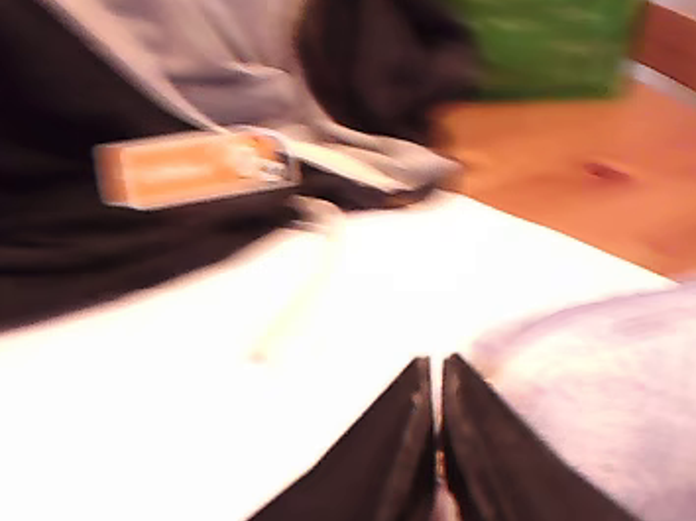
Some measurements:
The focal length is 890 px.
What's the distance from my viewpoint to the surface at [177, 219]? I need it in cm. 46.5
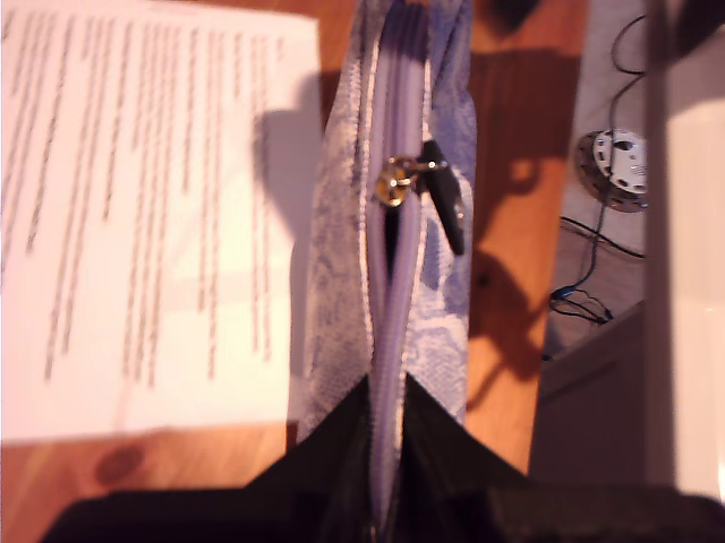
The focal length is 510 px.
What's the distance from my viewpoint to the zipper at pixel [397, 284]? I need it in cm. 11.0
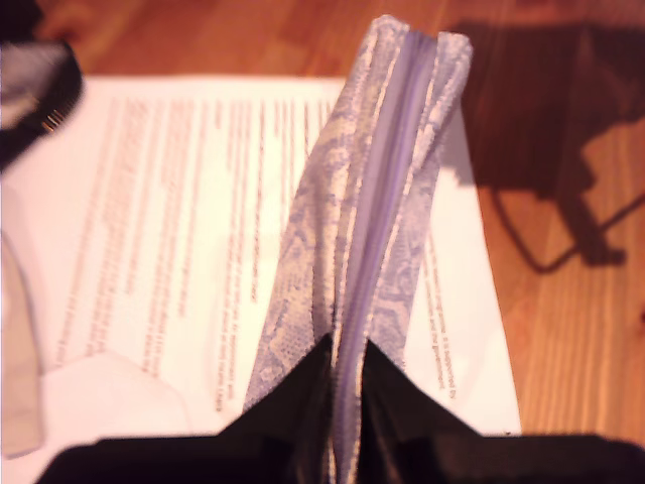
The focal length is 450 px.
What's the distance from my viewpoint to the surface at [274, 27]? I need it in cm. 29.4
